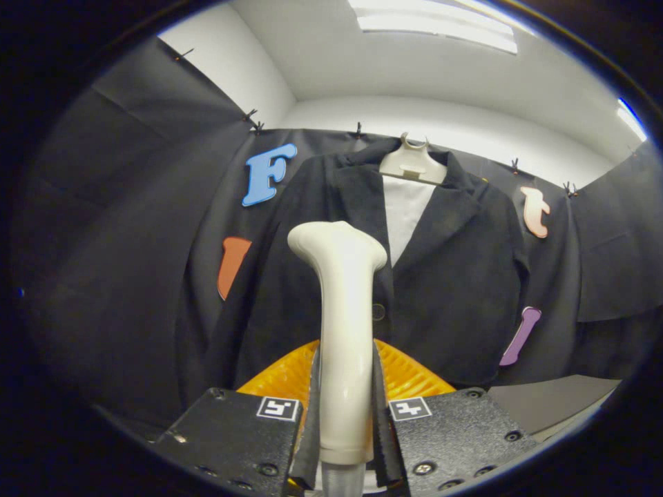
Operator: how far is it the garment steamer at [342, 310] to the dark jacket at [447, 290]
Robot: 18.2 cm.
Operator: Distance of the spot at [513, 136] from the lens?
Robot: 105.7 cm.
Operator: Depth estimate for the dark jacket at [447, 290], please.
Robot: 24.2 cm.
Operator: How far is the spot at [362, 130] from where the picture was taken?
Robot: 102.2 cm.
